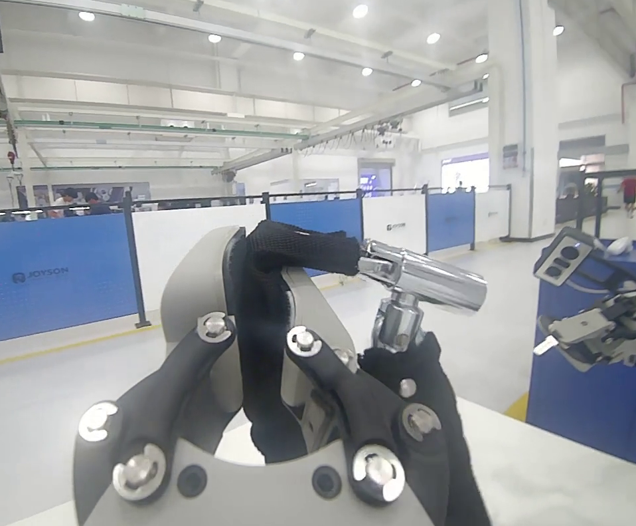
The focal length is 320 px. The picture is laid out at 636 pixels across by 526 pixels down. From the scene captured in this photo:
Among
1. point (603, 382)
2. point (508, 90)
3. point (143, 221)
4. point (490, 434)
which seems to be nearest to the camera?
point (490, 434)

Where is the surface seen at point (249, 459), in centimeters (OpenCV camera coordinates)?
(-11.2, 32.8, 51.4)

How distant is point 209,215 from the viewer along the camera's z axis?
3115mm

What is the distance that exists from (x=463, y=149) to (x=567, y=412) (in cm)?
633.0

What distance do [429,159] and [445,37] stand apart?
215.5 cm

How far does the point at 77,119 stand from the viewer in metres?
4.751

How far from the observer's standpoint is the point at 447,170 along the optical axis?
671.6 cm

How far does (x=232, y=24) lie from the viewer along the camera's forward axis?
381.1cm

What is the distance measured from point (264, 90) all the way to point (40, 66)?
12.160 feet

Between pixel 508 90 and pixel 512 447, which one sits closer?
pixel 512 447

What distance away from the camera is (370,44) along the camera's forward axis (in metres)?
5.046

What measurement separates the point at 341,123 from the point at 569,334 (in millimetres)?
6471

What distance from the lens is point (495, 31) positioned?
530.1 centimetres

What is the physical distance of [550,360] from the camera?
1.171 metres

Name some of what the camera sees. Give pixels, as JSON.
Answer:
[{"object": "lock", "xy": [428, 284]}, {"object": "key", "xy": [544, 347]}]

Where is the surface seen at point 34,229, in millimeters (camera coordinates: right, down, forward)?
(-2304, -279, 2203)

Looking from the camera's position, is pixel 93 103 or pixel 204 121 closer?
pixel 93 103

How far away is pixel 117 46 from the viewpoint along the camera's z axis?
4481mm
